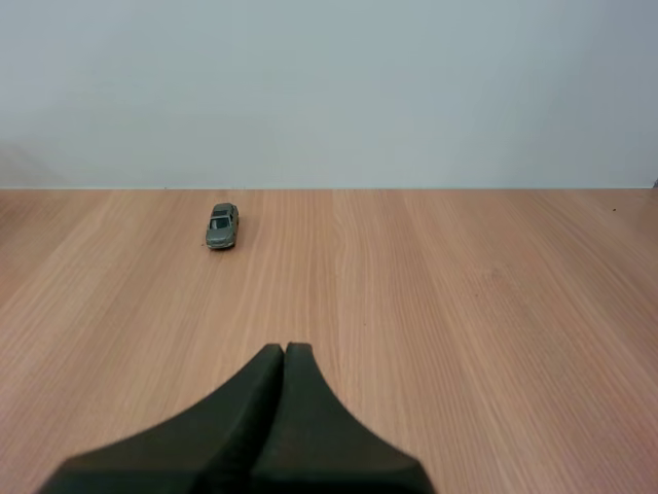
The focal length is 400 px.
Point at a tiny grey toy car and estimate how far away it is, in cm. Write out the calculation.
Location: (224, 220)
Opposite edges: (209, 223), (237, 229)
Apparent size = √((237 − 209)² + (229 − 223)²) = 29 px
Real size ≈ 2.7 cm
Depth = focal length × real size / apparent size = 400 × 2.7 / 29 = 37.2 cm
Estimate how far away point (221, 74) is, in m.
0.408
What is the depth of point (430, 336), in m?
0.293
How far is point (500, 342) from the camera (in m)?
0.288
